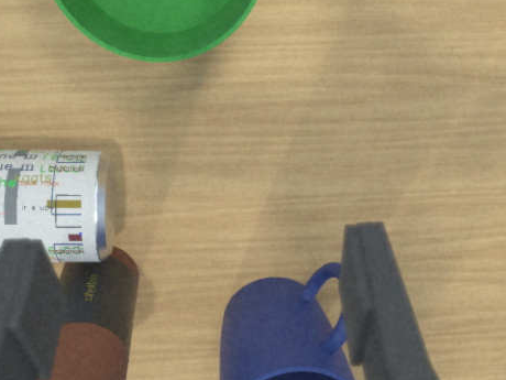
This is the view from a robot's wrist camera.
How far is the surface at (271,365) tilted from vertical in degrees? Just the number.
0
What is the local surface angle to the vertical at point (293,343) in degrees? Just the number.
1
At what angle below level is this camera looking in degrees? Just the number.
65
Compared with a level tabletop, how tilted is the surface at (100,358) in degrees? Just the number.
66
